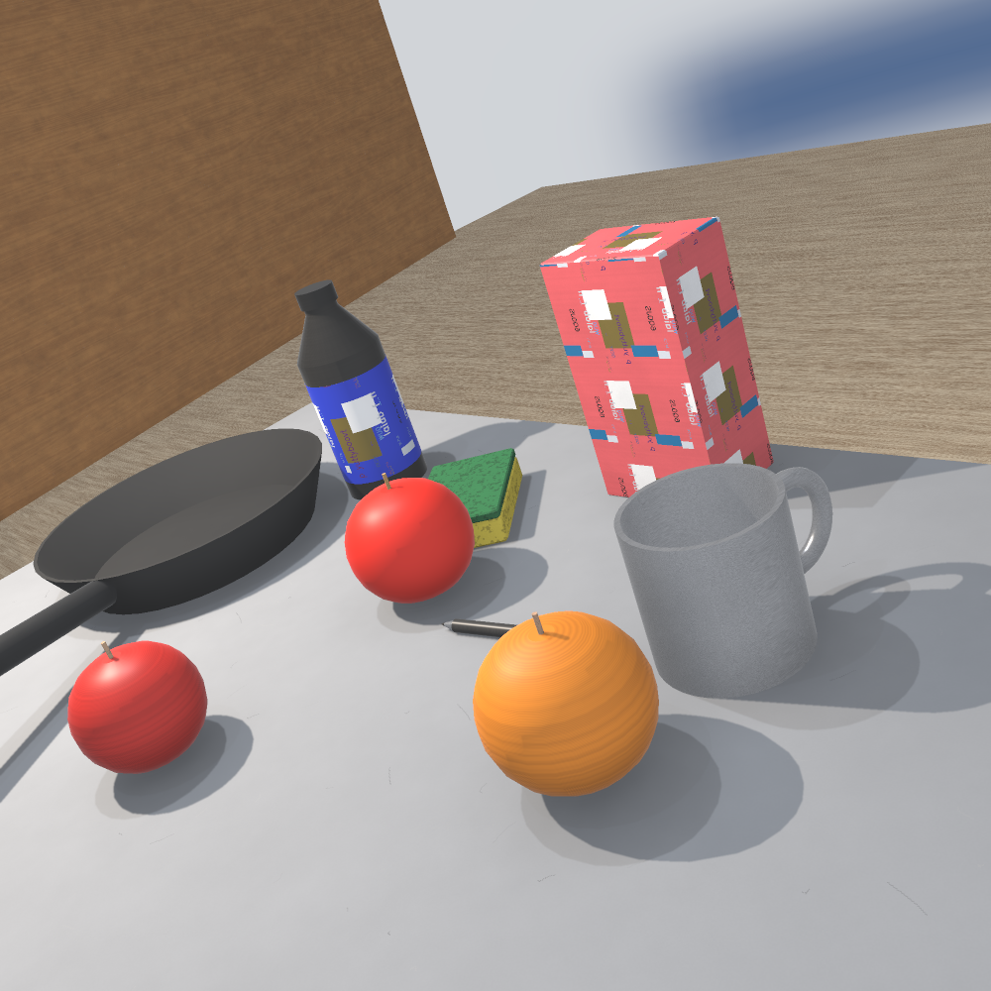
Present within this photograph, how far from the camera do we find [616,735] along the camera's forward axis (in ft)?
1.406

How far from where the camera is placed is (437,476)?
77.3 centimetres

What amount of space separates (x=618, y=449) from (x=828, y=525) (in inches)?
7.18

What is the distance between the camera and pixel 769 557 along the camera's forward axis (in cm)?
46.6

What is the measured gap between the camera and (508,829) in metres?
0.459

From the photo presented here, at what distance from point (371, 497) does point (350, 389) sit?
175 millimetres

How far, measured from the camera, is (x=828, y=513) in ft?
1.737

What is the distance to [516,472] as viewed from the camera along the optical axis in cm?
76.8

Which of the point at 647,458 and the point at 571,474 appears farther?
the point at 571,474

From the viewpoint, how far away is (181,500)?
3.091ft

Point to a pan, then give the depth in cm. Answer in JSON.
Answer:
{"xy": [169, 527], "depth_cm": 91.1}

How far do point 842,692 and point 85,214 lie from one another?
14.304ft

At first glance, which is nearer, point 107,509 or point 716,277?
point 716,277

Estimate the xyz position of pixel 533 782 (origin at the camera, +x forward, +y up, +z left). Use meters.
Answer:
(0.440, -0.119, -0.016)

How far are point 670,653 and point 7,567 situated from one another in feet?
11.271

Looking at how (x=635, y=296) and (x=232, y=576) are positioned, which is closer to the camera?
(x=635, y=296)

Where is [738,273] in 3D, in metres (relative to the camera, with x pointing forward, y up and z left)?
(3.861, 0.812, -0.888)

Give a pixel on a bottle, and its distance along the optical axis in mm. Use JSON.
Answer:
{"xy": [355, 394], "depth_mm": 799}

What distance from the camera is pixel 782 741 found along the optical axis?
0.455 meters
